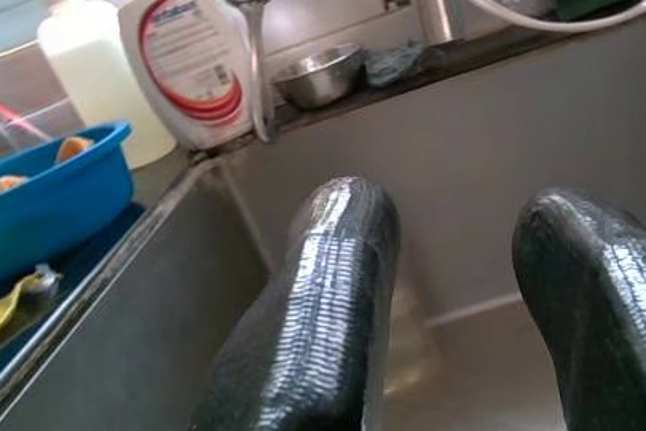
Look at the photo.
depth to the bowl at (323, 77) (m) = 0.51
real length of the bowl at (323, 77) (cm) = 7
